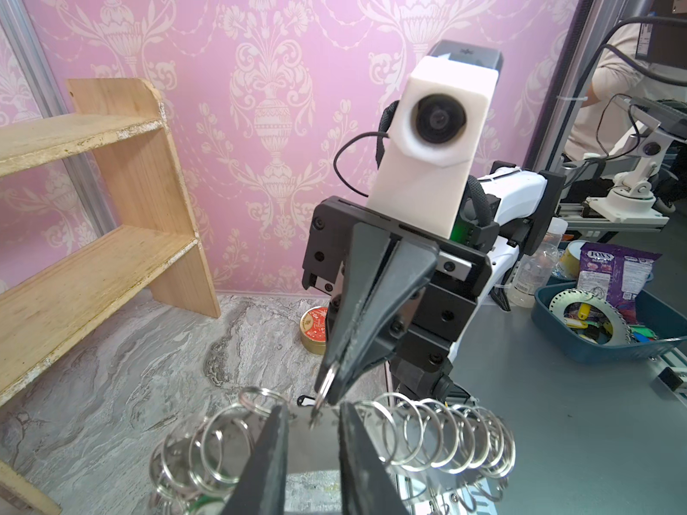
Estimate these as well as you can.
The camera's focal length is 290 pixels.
pixel [252, 143] depth (metres) ... 0.611
pixel [223, 61] observed depth (metres) ... 0.530
pixel [122, 461] vs pixel [645, 28] nearer ... pixel [122, 461]
pixel [109, 380] camera depth (metres) ... 0.537
camera range to pixel [166, 110] (metres) ... 0.572
pixel [409, 37] observed depth (metres) ... 0.519
